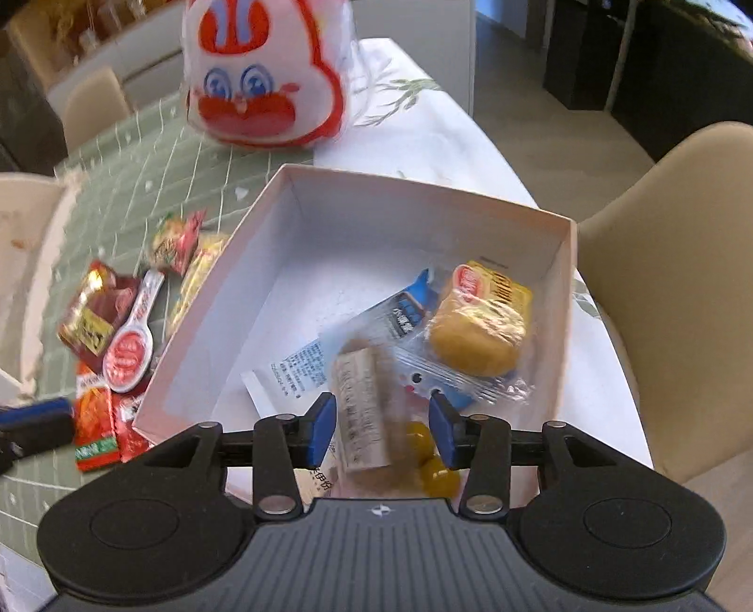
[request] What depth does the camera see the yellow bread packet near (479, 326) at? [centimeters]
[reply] 17.8 centimeters
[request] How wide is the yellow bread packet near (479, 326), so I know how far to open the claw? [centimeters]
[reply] 5.0 centimeters
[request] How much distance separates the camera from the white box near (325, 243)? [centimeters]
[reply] 26.6 centimeters
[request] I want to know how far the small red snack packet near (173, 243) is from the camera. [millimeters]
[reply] 275 millimeters
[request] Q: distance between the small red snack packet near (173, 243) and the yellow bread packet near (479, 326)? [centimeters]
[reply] 26.9 centimeters
